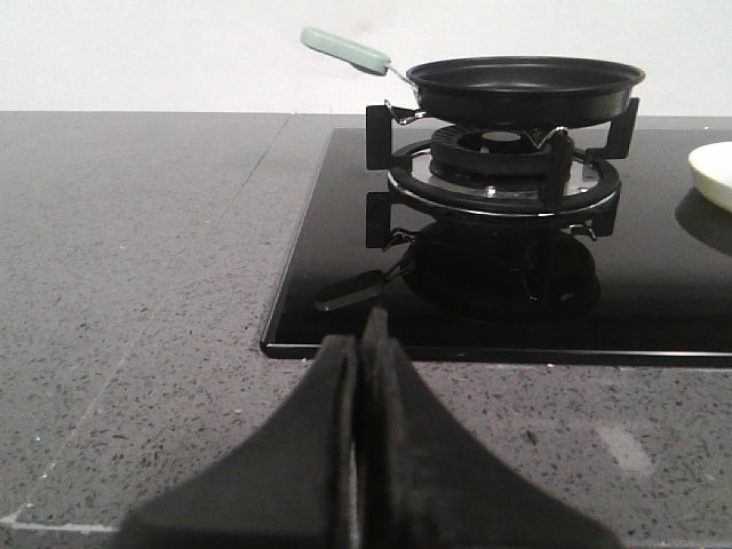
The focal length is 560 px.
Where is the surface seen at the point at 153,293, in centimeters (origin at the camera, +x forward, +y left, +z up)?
(30.2, 11.4, -2.4)

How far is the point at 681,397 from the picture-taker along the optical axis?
8.92 inches

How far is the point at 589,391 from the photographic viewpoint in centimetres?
22.9

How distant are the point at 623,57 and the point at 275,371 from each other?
61.7cm

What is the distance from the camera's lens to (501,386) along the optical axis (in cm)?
23.2

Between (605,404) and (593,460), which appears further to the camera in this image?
(605,404)

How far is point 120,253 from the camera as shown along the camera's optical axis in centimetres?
34.5

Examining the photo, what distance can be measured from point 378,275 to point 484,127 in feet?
0.418

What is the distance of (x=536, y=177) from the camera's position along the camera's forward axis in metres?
0.402

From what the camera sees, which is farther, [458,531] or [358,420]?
[358,420]

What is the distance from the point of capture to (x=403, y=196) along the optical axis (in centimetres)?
41.9

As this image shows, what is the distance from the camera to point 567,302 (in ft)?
0.937

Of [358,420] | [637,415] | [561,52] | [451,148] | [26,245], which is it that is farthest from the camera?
[561,52]

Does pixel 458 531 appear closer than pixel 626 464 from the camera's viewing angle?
Yes

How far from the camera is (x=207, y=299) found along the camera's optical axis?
0.296 metres

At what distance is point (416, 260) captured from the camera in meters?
0.329

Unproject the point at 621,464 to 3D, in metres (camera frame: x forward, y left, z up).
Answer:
(0.196, -0.088, -0.075)

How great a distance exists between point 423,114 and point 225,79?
367 millimetres

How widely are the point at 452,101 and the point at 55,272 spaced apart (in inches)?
10.31

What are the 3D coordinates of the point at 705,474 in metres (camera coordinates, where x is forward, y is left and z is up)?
(0.192, -0.115, -0.076)

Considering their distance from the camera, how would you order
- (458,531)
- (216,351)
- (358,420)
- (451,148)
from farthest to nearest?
(451,148) > (216,351) > (358,420) > (458,531)

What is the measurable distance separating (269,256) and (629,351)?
0.202 metres

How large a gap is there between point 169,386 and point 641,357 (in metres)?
0.202
